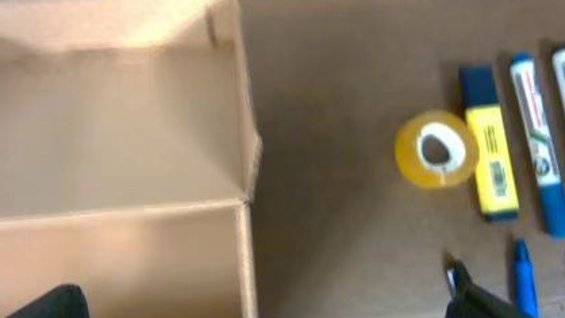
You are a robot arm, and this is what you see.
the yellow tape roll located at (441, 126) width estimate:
2.3 in
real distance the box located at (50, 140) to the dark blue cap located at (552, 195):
13.5 in
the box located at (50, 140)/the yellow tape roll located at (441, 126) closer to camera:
the box
